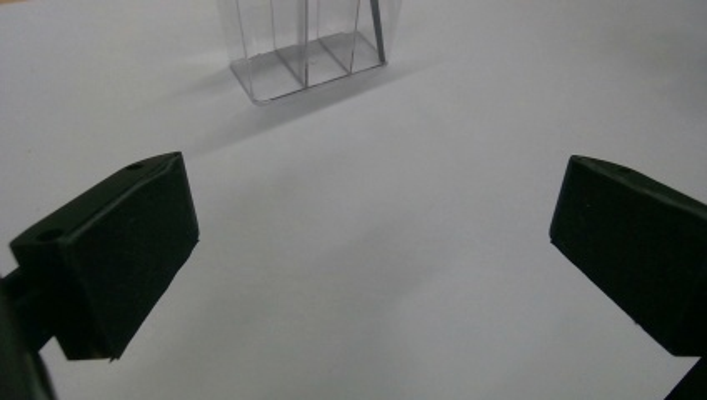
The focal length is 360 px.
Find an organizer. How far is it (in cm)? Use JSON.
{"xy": [302, 44], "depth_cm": 25.6}
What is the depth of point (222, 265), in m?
0.201
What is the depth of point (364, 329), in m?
0.189
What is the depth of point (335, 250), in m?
0.212
